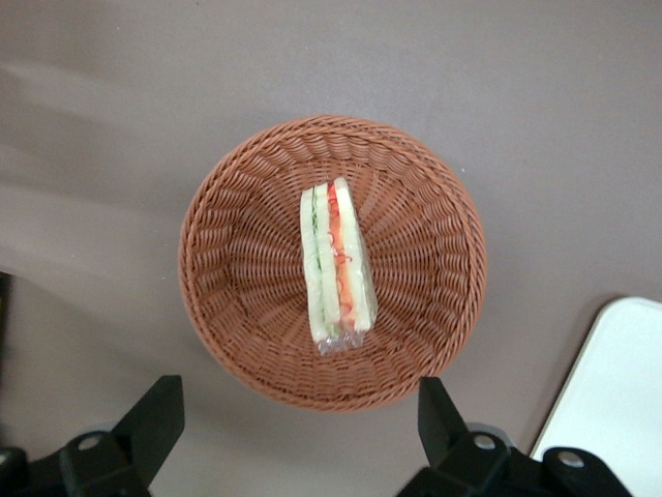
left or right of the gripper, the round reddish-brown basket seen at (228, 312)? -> left
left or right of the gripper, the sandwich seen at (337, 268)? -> right
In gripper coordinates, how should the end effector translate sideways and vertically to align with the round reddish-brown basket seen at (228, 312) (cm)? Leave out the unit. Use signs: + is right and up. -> -9.8, -5.2
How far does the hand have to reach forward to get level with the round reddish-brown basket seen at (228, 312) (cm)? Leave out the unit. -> 25.7
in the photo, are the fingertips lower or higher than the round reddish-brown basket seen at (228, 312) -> lower
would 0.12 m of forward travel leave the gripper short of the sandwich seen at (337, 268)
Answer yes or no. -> yes
